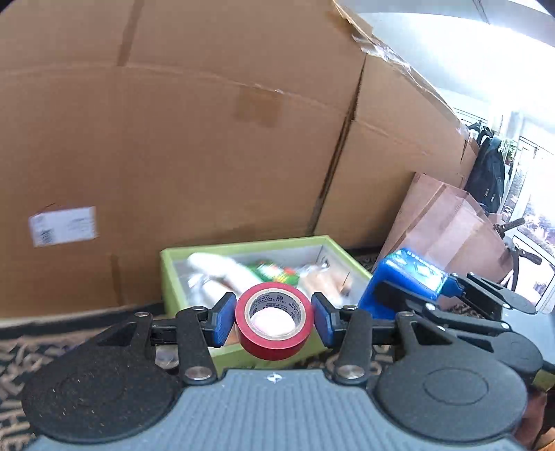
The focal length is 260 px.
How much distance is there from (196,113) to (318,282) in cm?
29.1

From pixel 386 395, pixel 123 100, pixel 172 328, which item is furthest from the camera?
pixel 123 100

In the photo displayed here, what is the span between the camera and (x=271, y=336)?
0.121 m

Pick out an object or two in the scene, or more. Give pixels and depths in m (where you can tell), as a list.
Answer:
- red tape roll [274, 321]
- blue box [402, 281]
- patterned black-and-tan cloth [21, 347]
- open green box [243, 247]: 0.361 m

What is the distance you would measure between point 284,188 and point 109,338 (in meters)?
0.333

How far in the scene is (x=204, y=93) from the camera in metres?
0.238

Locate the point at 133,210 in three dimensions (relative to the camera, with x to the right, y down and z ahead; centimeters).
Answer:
(-15.9, -2.8, 26.1)

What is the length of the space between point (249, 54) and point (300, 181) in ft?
0.685

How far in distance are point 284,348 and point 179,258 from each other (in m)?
0.235

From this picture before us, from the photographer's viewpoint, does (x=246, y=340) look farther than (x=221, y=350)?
No

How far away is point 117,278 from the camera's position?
28.8 cm

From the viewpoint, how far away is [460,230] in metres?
0.405

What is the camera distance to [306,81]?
0.299m

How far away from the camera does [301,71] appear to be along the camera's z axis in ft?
0.934

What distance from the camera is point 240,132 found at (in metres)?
0.290

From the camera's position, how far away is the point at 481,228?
379 millimetres

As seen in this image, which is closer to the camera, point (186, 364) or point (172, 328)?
point (186, 364)

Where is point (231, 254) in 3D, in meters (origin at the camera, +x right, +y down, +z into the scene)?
(-0.057, 0.027, 0.357)
